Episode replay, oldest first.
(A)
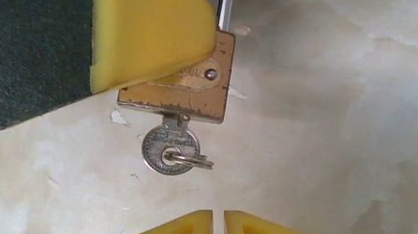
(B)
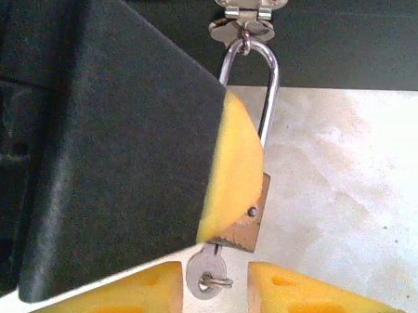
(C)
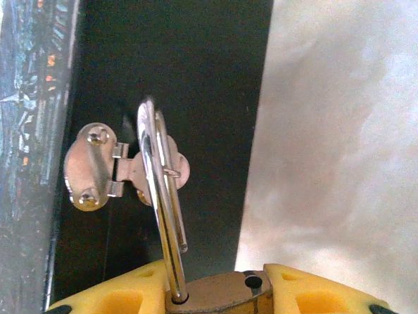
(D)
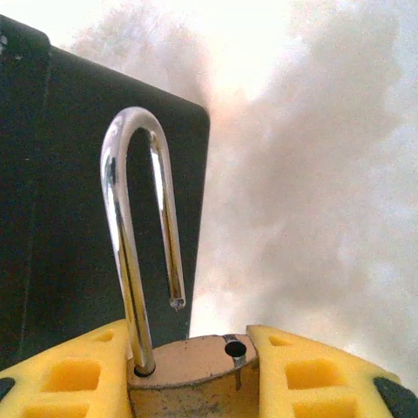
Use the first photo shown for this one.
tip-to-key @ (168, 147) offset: 14 mm left, then 12 mm up, then 19 mm forward
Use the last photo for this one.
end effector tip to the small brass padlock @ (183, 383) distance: 23 mm
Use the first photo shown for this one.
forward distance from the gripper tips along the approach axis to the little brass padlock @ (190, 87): 21 mm
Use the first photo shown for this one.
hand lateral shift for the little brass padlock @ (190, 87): 8 mm left
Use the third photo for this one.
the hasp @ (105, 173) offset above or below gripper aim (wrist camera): 40 mm up
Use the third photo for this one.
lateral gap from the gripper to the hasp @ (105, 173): 30 mm left
